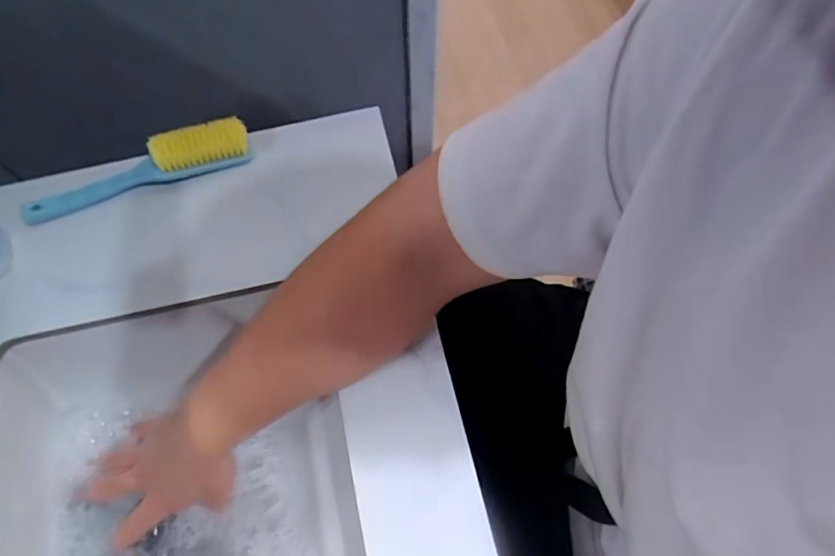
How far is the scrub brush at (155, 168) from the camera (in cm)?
46.9
